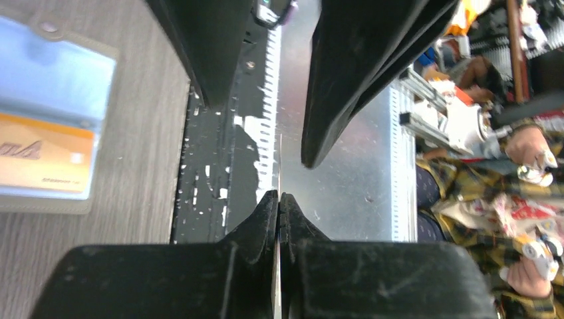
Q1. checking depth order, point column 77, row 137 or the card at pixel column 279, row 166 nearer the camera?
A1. Point column 77, row 137 is the nearer one.

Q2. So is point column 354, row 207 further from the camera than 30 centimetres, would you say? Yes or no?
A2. Yes.

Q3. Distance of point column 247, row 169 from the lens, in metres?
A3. Close to 0.376 metres.

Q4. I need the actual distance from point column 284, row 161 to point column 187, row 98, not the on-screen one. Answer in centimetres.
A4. Roughly 16.2 centimetres in a straight line.

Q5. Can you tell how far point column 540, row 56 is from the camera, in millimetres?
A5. Approximately 2205 millimetres.

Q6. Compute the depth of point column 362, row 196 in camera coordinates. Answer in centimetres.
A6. Approximately 54.3 centimetres.

